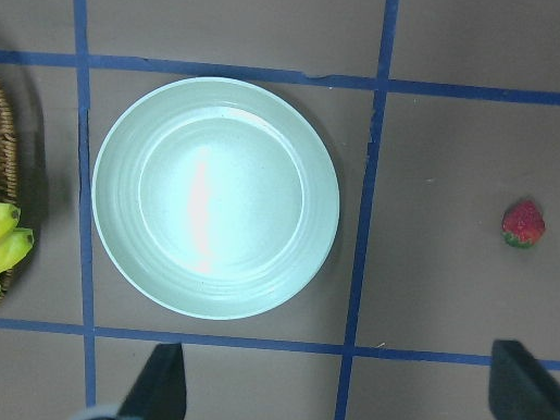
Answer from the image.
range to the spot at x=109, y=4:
0.402 meters
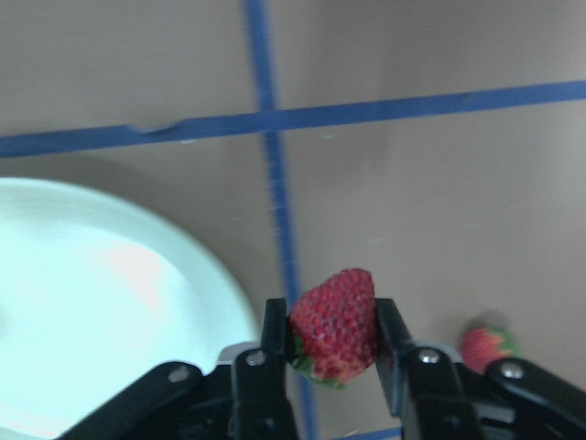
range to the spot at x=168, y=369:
0.105 meters
